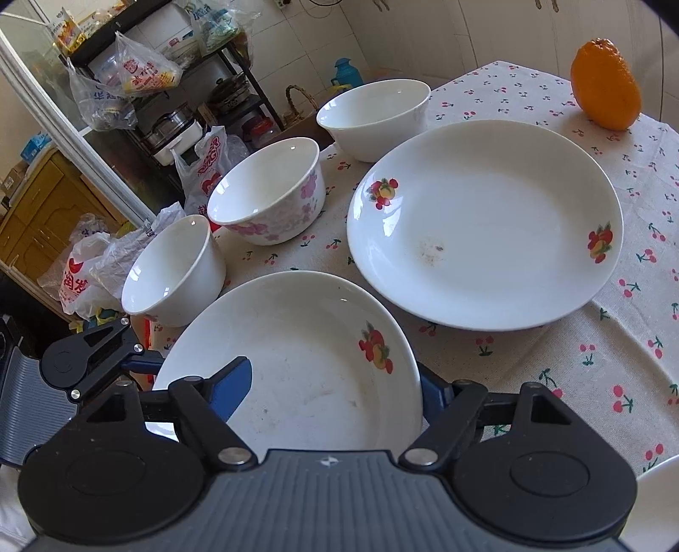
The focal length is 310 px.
<question>checking depth order, the spot at pixel (309, 374) or the spot at pixel (157, 78) nearer the camera?</question>
<answer>The spot at pixel (309, 374)</answer>
<question>Which is nearer in depth, the spot at pixel (262, 80) or the spot at pixel (543, 182)?</question>
<answer>The spot at pixel (543, 182)</answer>
<question>Let me know how far beyond the spot at pixel (318, 180) the spot at pixel (340, 101) sits along the viewing direction.</question>
<answer>4.7 cm</answer>
<question>distance from camera to the spot at pixel (239, 118)?</question>
<answer>122.7 cm</answer>
<question>How distant is the spot at pixel (543, 182) from the spot at pixel (309, 374)?</question>
<answer>20.8 cm</answer>
